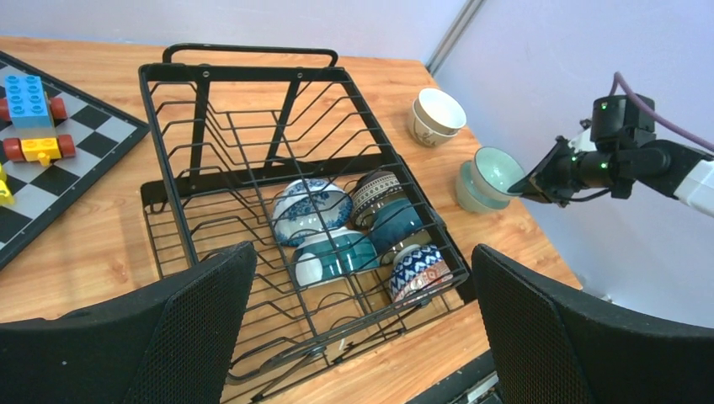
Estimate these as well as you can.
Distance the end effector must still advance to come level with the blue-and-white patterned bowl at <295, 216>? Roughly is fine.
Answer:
Approximately 9 in.
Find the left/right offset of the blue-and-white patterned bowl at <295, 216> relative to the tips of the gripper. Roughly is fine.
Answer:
From here, 4 in to the left.
